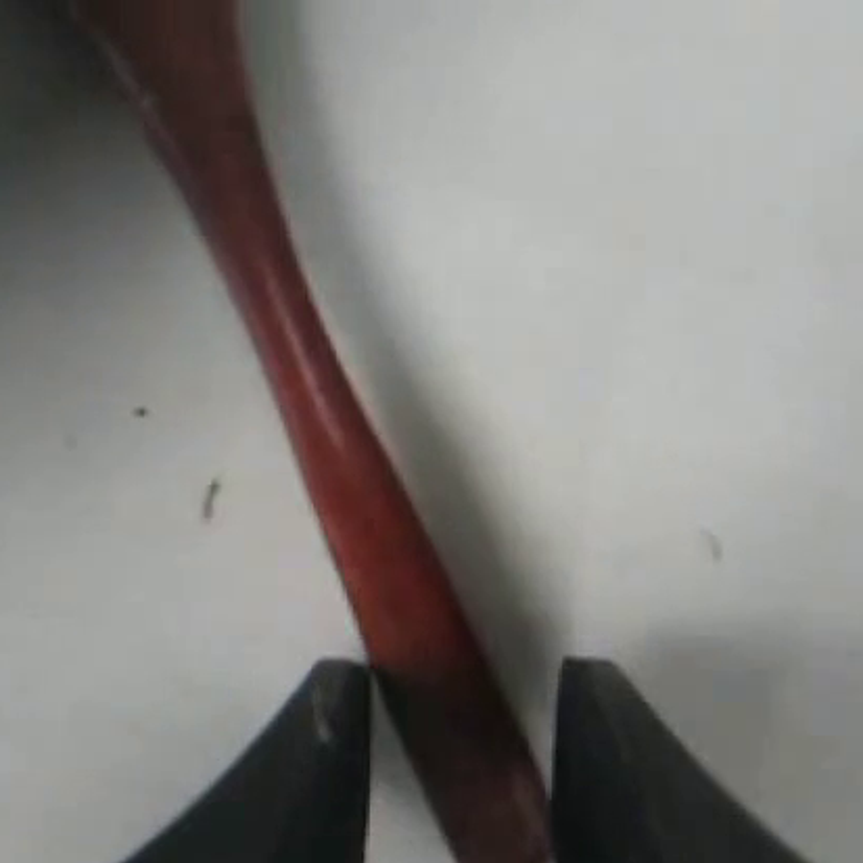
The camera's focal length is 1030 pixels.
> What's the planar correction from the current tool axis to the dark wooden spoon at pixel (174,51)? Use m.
left: 0.029, up: 0.074
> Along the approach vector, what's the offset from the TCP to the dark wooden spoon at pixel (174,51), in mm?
8
